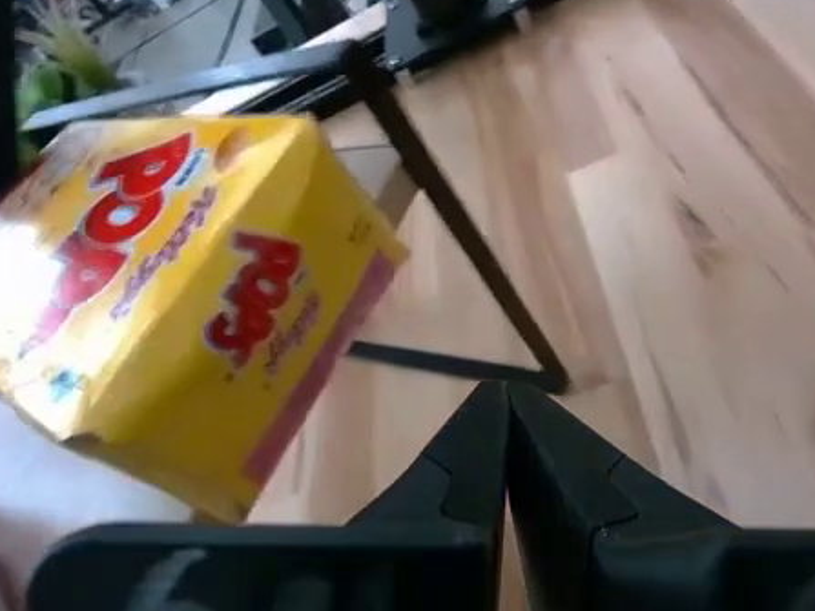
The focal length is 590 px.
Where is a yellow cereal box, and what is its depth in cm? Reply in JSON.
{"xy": [154, 292], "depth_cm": 10.1}
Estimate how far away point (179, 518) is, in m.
0.125
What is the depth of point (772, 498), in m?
0.210
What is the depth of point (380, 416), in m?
0.311
